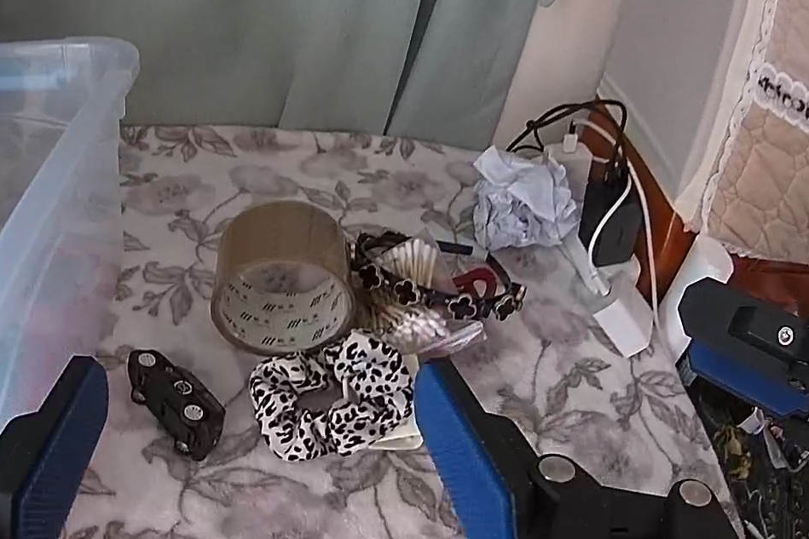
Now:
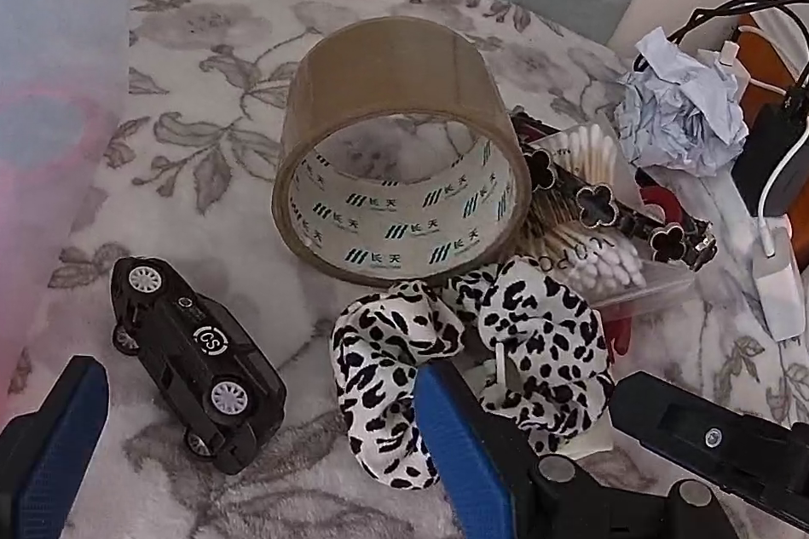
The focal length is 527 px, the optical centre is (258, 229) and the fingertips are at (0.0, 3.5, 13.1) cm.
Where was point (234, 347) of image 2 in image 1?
[195, 390]
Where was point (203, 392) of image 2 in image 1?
[180, 412]
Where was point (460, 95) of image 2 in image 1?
[303, 250]
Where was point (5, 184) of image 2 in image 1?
[56, 313]
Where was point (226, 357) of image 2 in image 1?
[191, 395]
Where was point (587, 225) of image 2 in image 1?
[403, 304]
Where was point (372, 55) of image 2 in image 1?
[263, 225]
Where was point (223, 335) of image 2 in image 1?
[189, 384]
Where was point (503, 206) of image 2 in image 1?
[346, 304]
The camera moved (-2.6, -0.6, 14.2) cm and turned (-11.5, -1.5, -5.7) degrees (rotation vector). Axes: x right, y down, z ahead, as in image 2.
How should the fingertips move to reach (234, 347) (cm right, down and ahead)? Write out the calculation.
In image 1: (195, 390)
Lens distortion: too large to triangulate
Depth ≈ 14.6 cm
Right of the camera = (x - centre x) · depth / focal length = (234 - 258) · 14.6 / 527 = -0.7 cm
Down from the camera = (y - centre y) · depth / focal length = (347 - 229) · 14.6 / 527 = 3.3 cm
Offset = (right, down, depth) - fingertips = (-0.7, 3.3, 14.6) - (0.0, 3.5, 13.1) = (-0.7, -0.2, 1.5) cm
Between the fingers? no
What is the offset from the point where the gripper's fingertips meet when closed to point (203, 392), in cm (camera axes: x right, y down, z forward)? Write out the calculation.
In image 1: (180, 412)
Lens distortion: too large to triangulate
Depth ≈ 13.8 cm
Right of the camera ≈ -1.5 cm
Down from the camera ≈ 4.5 cm
Offset = (right, down, depth) - fingertips = (-1.5, 4.5, 13.8) - (0.0, 3.5, 13.1) = (-1.5, 1.0, 0.7) cm
Between the fingers? maybe
